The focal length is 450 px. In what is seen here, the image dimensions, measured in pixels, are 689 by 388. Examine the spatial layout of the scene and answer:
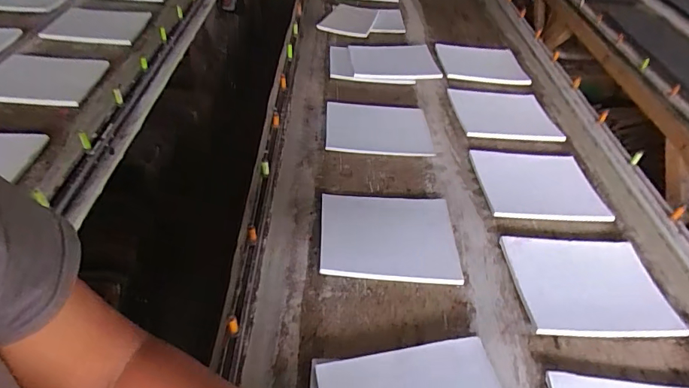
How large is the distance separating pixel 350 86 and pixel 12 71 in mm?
859

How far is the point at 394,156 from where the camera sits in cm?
104.7

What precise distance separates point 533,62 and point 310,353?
48.28 inches

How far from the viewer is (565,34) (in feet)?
6.74

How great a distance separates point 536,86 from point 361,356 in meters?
0.98

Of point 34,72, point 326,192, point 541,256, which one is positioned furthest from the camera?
point 34,72

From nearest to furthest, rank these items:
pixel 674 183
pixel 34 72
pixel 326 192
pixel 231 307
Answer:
pixel 231 307, pixel 326 192, pixel 34 72, pixel 674 183

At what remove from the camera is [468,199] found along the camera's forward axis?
0.98 m

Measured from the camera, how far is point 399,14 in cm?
162.2

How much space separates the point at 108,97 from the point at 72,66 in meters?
0.21

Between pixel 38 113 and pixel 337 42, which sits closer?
pixel 38 113

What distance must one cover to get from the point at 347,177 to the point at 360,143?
0.10 metres

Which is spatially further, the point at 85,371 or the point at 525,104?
the point at 525,104

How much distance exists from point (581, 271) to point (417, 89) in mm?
657

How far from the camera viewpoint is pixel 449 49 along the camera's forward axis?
1.43m

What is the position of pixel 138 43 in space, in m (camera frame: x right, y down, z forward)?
(-0.611, -0.446, 1.330)

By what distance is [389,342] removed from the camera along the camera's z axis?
71.0 centimetres

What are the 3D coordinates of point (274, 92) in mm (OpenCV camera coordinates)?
(-181, -263, 1161)

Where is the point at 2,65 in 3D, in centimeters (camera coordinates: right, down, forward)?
(-86.5, -32.5, 113.2)

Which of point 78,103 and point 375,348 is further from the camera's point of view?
point 78,103

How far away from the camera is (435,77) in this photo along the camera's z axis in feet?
4.31

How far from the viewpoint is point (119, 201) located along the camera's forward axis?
1509 mm

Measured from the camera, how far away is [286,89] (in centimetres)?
115.0
